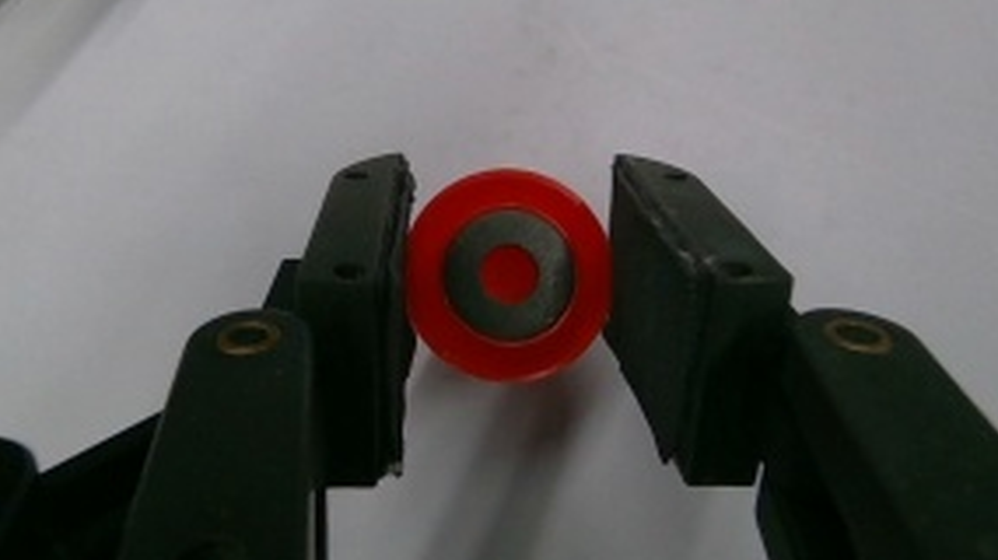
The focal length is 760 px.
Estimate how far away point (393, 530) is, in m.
0.113
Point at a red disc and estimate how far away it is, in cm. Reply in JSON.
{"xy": [499, 190], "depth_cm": 9.5}
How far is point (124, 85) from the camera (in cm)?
14.3
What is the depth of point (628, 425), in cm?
11.8
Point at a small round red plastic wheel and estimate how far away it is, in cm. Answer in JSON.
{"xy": [506, 243], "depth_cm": 9.4}
